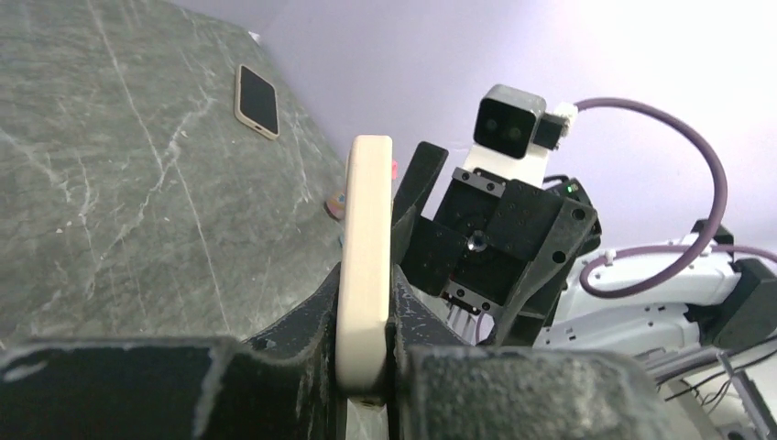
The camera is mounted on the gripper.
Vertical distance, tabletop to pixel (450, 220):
238 millimeters
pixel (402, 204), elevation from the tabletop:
229 millimeters
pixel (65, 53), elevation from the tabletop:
0 millimeters
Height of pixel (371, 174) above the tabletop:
280 millimeters
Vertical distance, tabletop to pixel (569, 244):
299 millimeters
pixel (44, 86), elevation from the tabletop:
0 millimeters
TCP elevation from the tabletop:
247 millimeters
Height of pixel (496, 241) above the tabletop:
260 millimeters
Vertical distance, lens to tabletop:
320 millimeters
